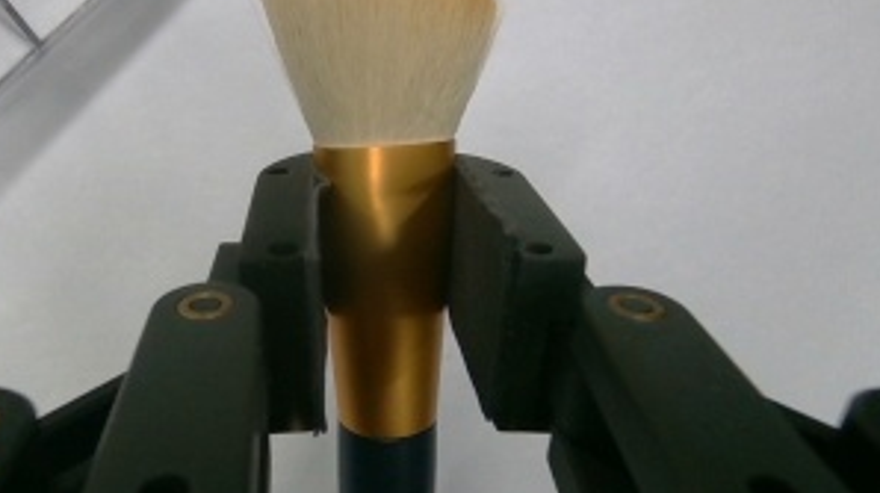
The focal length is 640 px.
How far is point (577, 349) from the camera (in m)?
0.079
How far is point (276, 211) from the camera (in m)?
0.094
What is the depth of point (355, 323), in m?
0.104
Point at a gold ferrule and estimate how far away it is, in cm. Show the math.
Location: (388, 199)
Opposite edges: (383, 148), (398, 437)
Apparent size = sqrt((398 - 383)^2 + (437 - 148)^2) = 289 px
Physical size ≈ 4.6 cm
Distance = focal length * physical size / apparent size = 640 * 4.6 / 289 = 10.2 cm
